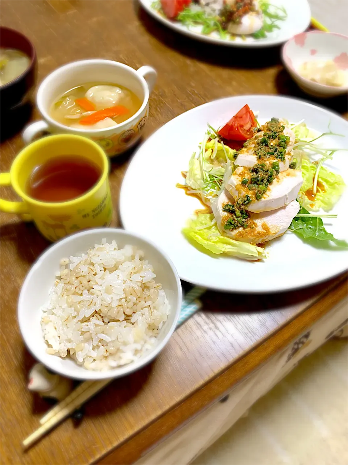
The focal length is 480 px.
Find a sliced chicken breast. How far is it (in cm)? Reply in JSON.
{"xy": [257, 221], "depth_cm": 43.5}
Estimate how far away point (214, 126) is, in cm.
51.0
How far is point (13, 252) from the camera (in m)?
0.424
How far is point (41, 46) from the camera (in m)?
0.597
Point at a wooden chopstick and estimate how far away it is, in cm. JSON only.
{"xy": [96, 386], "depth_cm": 35.4}
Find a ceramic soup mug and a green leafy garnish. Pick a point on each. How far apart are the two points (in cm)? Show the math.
Ceramic soup mug: at (95, 74), depth ≈ 48.8 cm
Green leafy garnish: at (216, 241), depth ≈ 42.5 cm
Gap across the image ≈ 20.8 cm
Depth gap = 48.8 − 42.5 = 6.3 cm
Straight-line distance = √(gap across the image² + depth gap²) = √(20.8² + 6.3²) = 21.7 cm
